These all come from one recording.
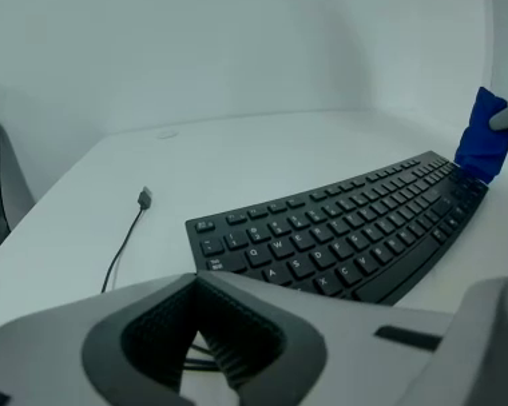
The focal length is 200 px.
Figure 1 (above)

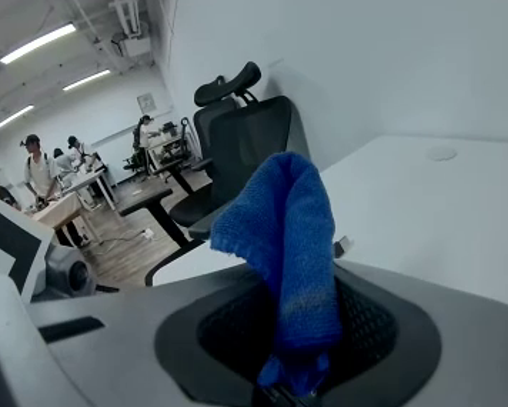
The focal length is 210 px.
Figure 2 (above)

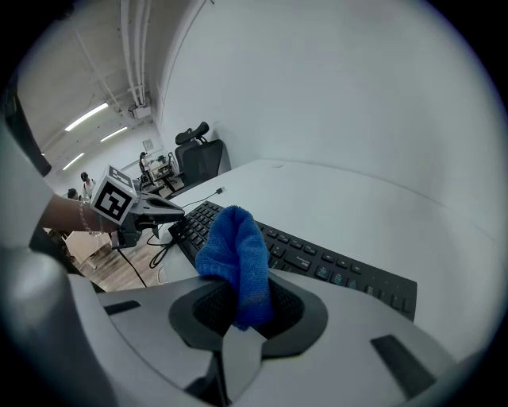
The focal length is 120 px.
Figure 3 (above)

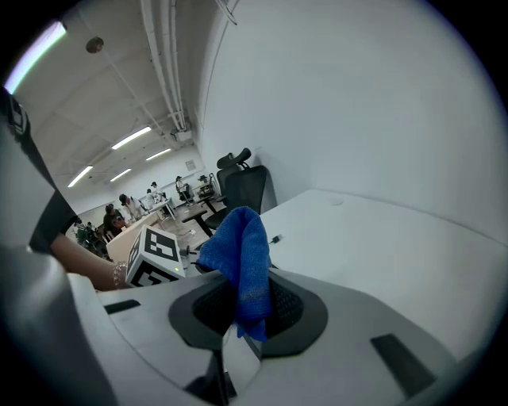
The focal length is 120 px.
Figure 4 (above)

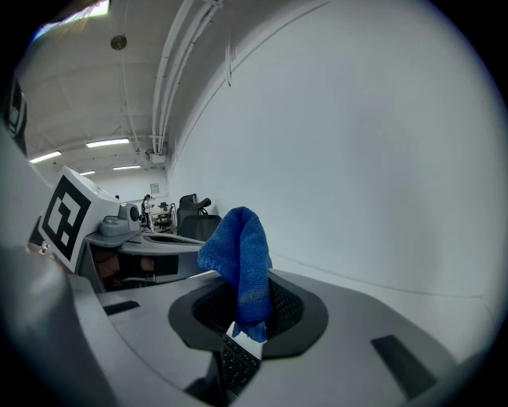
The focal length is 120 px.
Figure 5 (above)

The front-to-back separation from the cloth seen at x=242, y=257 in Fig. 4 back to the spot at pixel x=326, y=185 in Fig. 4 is 42 centimetres.
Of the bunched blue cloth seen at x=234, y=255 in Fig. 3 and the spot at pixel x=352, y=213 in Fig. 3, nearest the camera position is the bunched blue cloth seen at x=234, y=255 in Fig. 3.
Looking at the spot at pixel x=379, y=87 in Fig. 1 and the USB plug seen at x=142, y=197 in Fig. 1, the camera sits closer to the USB plug seen at x=142, y=197 in Fig. 1.
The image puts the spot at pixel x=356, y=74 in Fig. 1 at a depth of 57 centimetres.
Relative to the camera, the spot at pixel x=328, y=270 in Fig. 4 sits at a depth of 20 centimetres.
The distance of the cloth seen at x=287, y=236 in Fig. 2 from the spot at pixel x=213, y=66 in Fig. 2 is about 165 centimetres.
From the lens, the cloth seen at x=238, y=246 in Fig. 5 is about 10 centimetres away.
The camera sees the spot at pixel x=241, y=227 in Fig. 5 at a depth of 11 centimetres.
